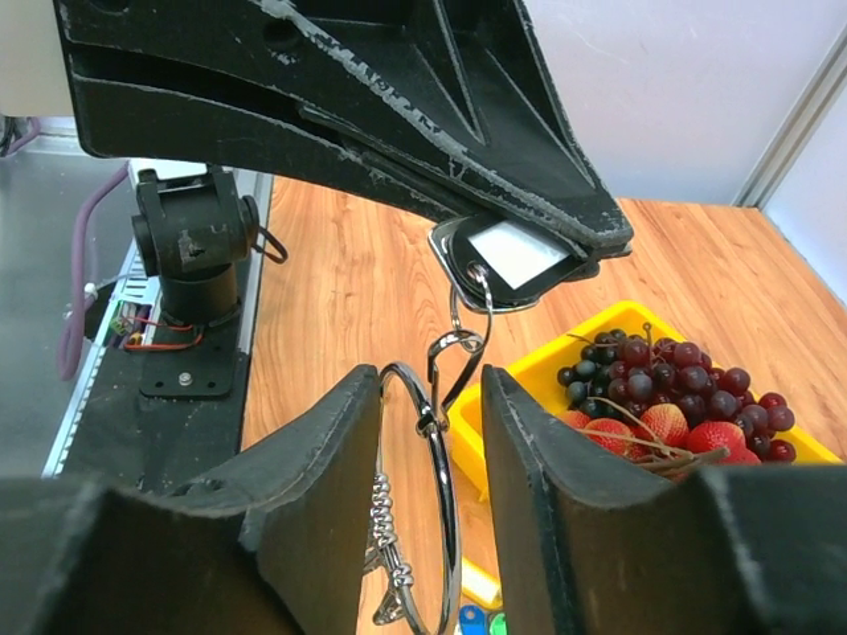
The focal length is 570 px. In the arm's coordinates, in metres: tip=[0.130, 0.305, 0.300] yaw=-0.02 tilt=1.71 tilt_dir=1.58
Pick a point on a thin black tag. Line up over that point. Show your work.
Thin black tag: pixel (514, 253)
Spot straight below the gripper: below the picture
Offset right in the picture ≈ 0.014 m
Offset up in the picture ≈ 0.000 m
Picture right, in the arm's axes = (cos(yaw), sin(yaw)) = (cos(-0.02), sin(-0.02)) = (1.000, -0.020)
Picture up, in the arm's axes = (-sin(yaw), cos(yaw)) = (0.020, 1.000)
Move = offset right · picture right + offset up · picture up = 0.014 · (1.000, -0.020) + 0.000 · (0.020, 1.000) = (0.014, 0.000) m
Goal = tip + move = (0.130, 0.305) + (0.014, 0.000) = (0.144, 0.305) m
Length of the move = √(0.014² + 0.000²) = 0.014 m
Lined up already (within 0.02 m)? 0.014 < 0.02, so yes
